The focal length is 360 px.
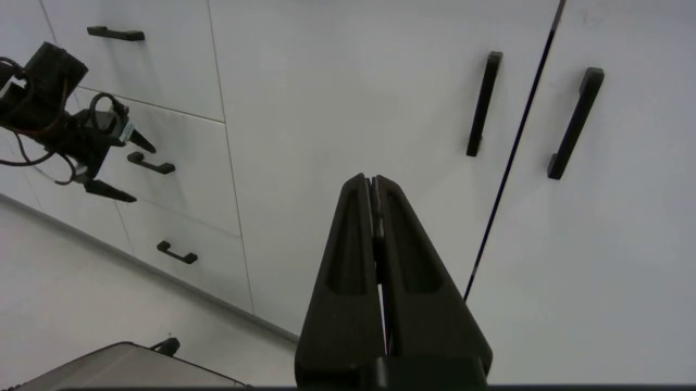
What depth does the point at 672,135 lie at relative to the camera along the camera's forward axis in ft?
1.100

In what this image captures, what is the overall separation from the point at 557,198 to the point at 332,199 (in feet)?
0.963

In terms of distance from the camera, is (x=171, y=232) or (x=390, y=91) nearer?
(x=390, y=91)

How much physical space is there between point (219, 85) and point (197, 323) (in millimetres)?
575

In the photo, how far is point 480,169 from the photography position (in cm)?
42.9

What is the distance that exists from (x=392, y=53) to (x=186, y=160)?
42.2cm

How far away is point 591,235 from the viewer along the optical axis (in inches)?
16.32

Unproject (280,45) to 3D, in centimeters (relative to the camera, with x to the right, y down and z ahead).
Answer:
(-7.9, -18.8, 44.6)

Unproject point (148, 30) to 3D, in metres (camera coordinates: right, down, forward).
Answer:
(-0.291, -0.246, 0.532)

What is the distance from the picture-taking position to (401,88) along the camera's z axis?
0.414 meters

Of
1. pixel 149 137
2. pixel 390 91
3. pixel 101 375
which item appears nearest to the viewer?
pixel 390 91

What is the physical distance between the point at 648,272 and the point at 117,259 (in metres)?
1.137

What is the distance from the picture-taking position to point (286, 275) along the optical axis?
2.214 feet

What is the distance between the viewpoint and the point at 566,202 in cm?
40.9

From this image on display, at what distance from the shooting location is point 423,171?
1.503 ft

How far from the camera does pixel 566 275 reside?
0.454 m

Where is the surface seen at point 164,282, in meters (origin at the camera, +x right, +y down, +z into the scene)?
(-0.458, 0.227, 0.915)

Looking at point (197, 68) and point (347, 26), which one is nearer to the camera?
point (347, 26)

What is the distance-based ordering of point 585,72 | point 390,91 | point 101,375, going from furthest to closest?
point 101,375
point 390,91
point 585,72

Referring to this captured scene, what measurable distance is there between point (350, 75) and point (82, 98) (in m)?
0.590

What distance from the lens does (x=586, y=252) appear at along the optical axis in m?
0.427

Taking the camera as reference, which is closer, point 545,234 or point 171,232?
point 545,234

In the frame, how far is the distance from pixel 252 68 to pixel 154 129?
0.271 metres
